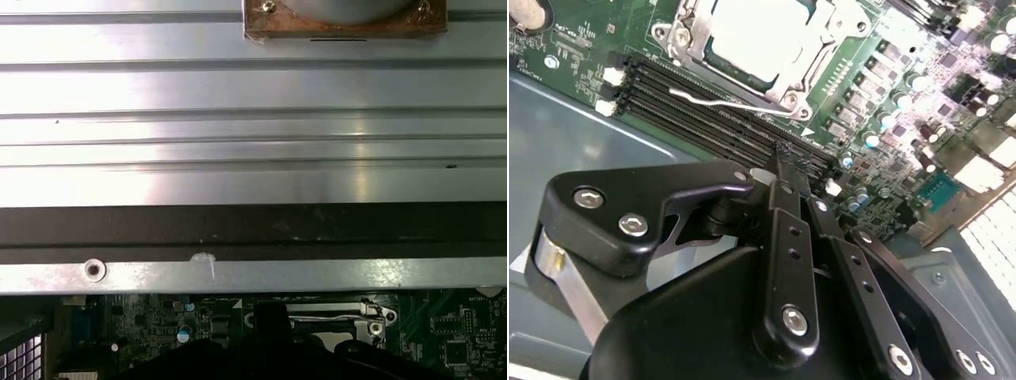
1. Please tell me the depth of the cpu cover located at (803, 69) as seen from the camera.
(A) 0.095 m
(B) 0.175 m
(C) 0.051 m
(B) 0.175 m
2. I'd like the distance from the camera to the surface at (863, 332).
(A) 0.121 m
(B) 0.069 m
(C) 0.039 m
(B) 0.069 m
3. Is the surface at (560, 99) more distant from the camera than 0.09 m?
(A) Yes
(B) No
(A) Yes
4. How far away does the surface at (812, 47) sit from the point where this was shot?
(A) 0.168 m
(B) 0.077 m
(A) 0.168 m
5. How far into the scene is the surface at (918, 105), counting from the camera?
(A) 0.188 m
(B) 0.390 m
(A) 0.188 m
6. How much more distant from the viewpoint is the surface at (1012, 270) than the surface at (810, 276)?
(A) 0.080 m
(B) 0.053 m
(A) 0.080 m
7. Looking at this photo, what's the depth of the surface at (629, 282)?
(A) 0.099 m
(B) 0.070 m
(B) 0.070 m
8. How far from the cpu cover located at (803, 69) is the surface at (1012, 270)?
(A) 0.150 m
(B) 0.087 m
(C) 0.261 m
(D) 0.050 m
(A) 0.150 m
